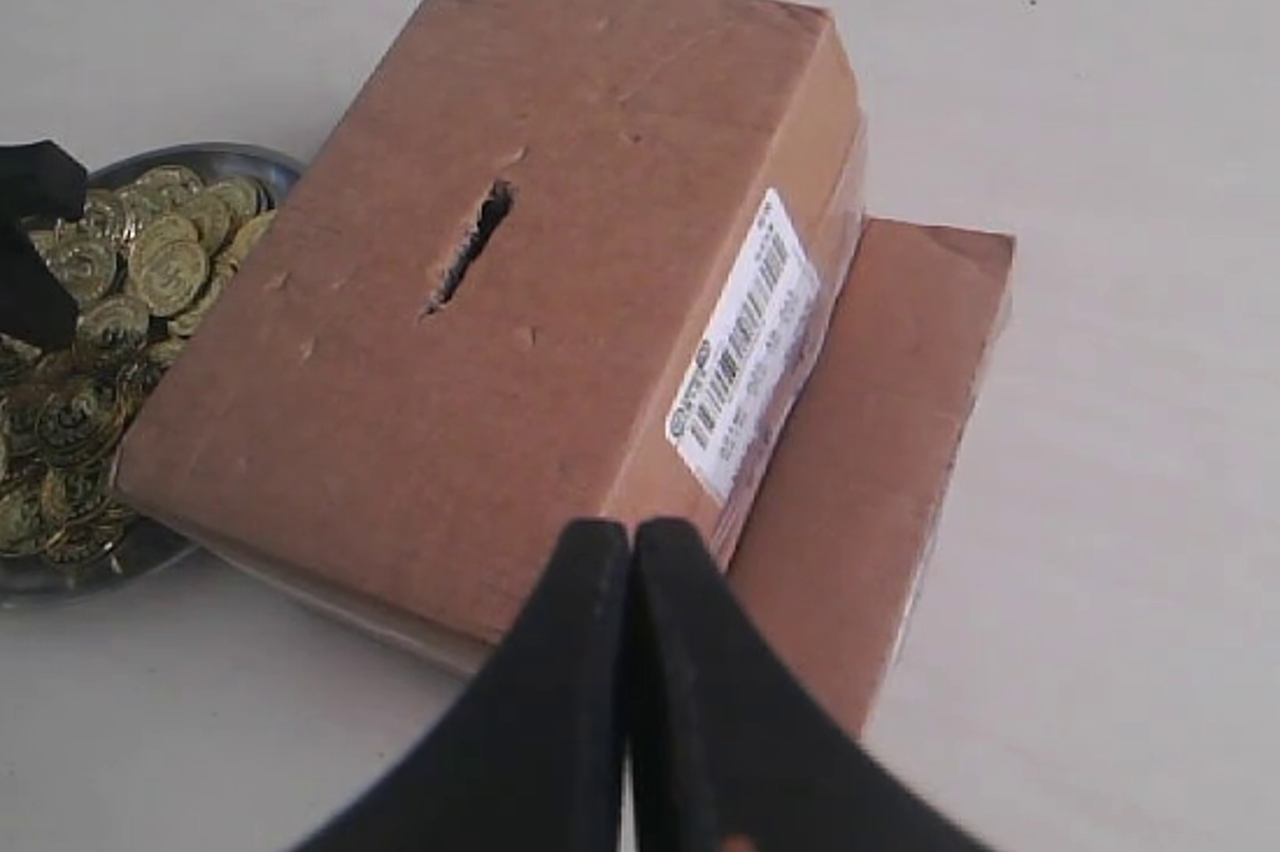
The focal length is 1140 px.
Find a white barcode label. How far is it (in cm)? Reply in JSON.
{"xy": [755, 329], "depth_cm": 30.5}
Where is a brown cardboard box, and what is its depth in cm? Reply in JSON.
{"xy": [485, 336], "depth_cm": 28.8}
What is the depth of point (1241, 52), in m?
0.408
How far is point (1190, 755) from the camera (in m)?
0.294
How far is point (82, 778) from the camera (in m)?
0.368
